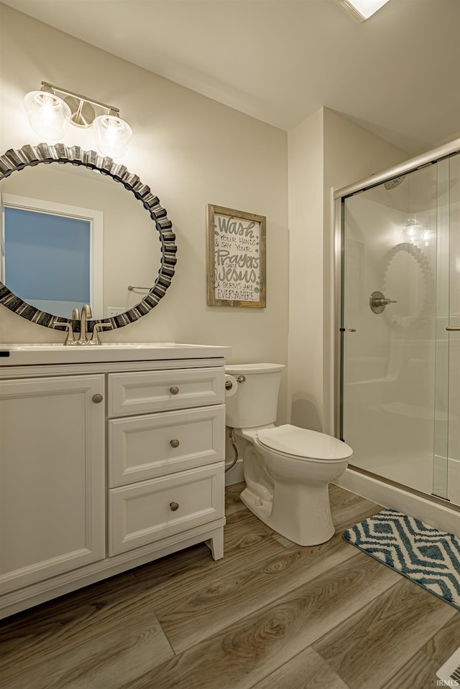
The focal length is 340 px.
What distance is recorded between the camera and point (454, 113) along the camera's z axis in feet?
7.29

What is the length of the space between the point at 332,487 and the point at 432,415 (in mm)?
724

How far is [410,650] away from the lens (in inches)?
39.8

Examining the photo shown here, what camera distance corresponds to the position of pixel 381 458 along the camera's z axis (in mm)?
2057

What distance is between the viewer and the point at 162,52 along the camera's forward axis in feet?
5.63

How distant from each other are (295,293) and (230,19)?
4.76ft

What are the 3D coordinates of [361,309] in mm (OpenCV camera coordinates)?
(841, -222, 2184)

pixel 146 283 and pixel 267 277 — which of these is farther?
pixel 267 277

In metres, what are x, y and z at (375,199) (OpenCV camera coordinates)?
(0.90, -0.90, 2.12)

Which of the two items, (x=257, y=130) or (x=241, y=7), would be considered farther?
(x=257, y=130)

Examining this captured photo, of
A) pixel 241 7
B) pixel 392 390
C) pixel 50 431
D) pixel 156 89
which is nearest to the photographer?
pixel 50 431

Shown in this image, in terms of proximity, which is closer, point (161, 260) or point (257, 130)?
point (161, 260)

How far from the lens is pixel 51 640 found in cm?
105

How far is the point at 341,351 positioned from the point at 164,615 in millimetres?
1679

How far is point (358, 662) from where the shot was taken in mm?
979

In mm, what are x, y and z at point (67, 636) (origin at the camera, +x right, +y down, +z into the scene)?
(-505, 913, 1067)

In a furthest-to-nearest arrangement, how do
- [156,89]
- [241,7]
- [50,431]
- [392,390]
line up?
1. [392,390]
2. [156,89]
3. [241,7]
4. [50,431]

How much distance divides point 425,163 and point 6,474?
7.36ft

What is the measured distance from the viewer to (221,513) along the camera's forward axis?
4.67ft

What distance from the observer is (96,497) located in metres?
1.15

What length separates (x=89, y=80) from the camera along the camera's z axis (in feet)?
5.42

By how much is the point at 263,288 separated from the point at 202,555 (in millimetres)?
1521

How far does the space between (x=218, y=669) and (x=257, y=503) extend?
86 cm
